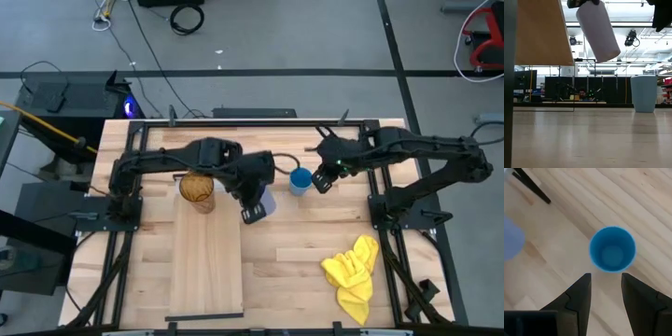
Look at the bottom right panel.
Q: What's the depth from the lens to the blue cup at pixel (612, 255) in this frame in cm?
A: 35.1
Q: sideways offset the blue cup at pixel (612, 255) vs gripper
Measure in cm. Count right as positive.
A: 3.0
